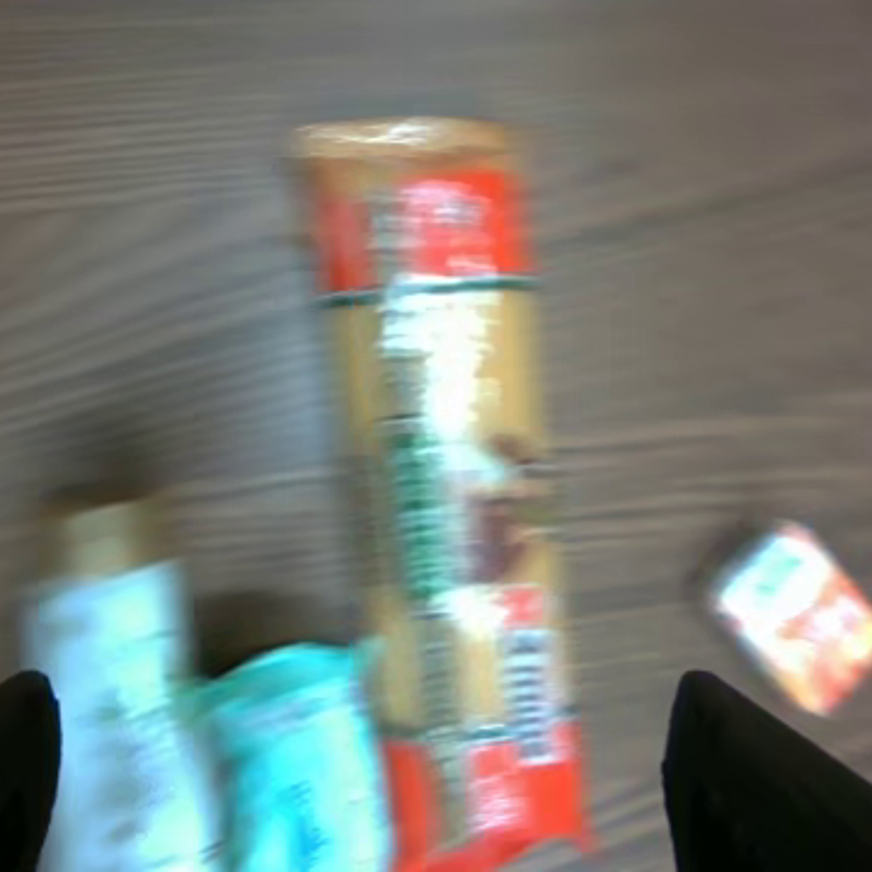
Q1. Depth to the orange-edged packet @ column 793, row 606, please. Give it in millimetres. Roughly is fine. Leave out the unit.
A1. 340

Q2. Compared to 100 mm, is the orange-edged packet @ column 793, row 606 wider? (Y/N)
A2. N.

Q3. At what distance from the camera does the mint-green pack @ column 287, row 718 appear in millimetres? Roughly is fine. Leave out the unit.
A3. 309

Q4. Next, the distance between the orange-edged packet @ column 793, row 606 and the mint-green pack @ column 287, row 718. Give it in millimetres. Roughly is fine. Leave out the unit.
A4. 223

